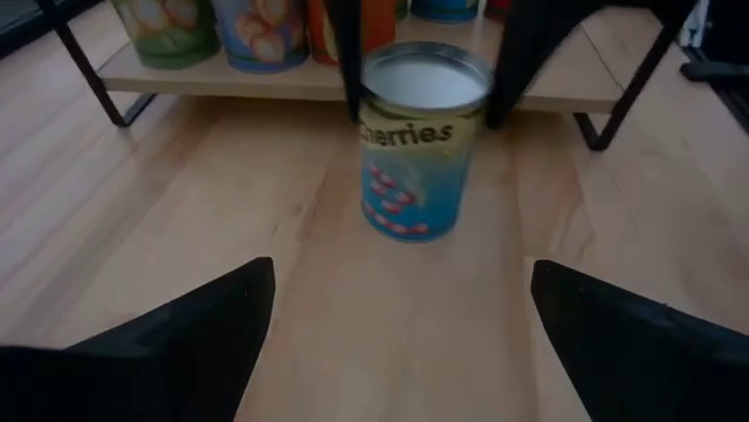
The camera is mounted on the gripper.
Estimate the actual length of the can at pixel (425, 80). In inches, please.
4.5
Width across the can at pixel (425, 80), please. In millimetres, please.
58
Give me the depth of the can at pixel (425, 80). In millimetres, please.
185
